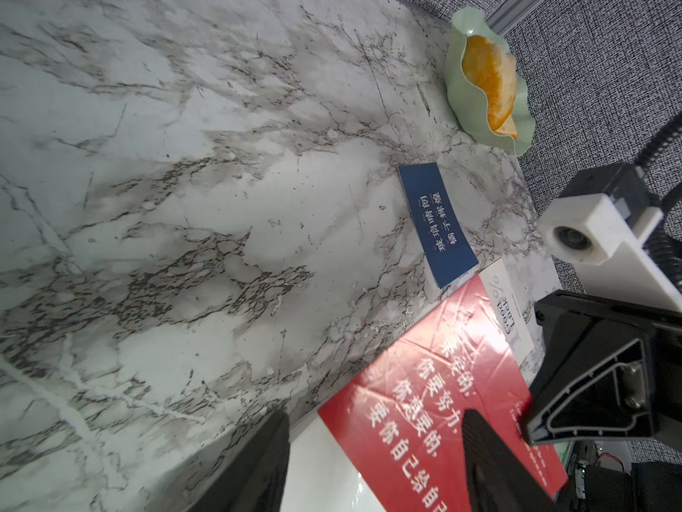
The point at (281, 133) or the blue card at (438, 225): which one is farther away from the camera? The blue card at (438, 225)
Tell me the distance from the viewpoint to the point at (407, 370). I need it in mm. 115 millimetres
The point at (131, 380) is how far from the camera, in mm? 158 millimetres
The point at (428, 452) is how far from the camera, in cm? 11.4 centimetres
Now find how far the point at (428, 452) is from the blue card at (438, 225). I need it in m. 0.268 metres
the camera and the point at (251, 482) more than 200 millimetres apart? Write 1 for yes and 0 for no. 0
